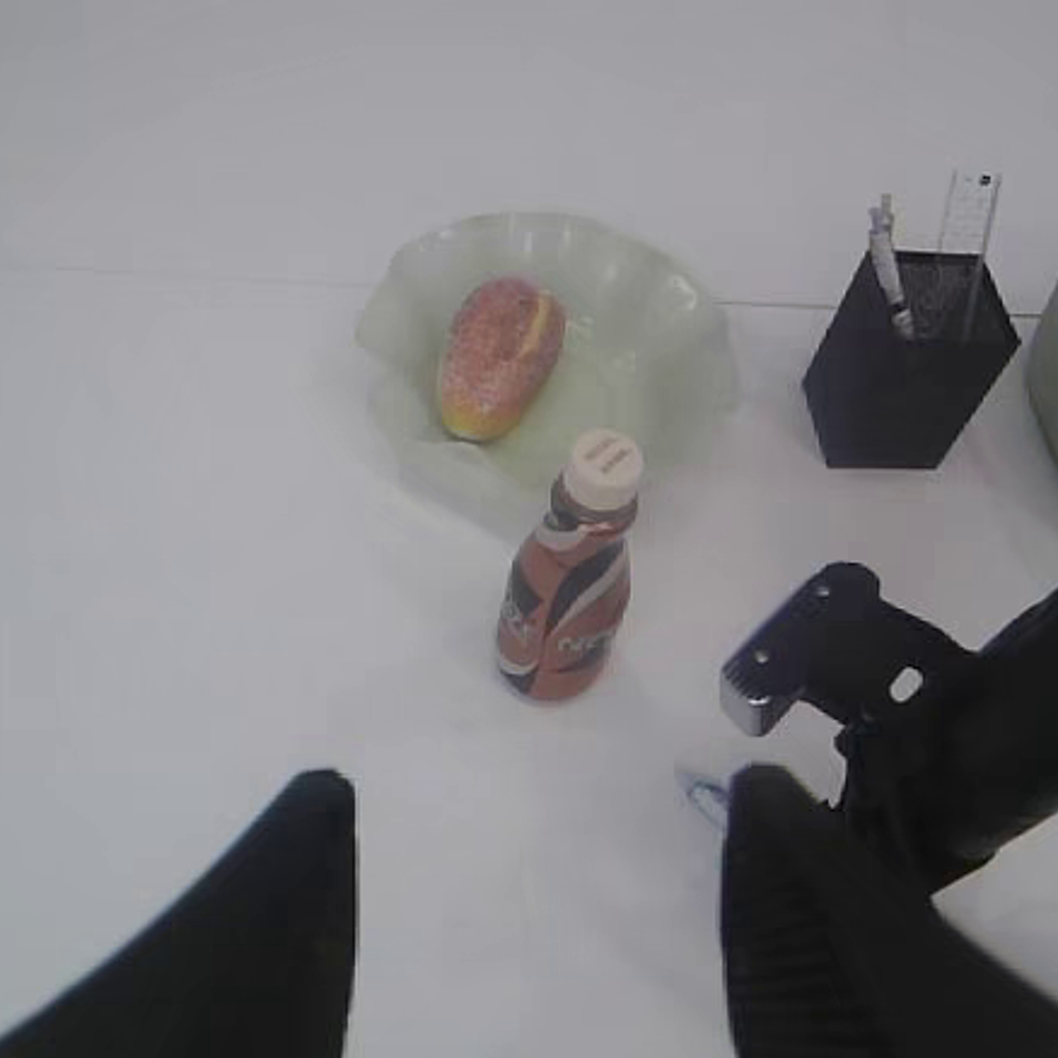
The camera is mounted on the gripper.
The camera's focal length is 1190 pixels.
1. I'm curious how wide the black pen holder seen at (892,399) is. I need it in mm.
93
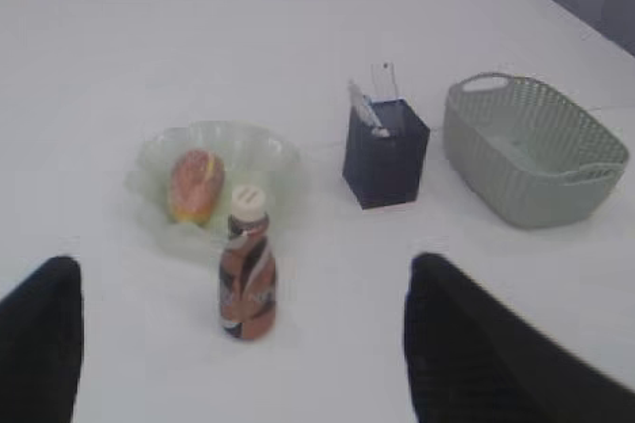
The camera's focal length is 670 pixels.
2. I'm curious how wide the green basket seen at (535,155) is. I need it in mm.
228
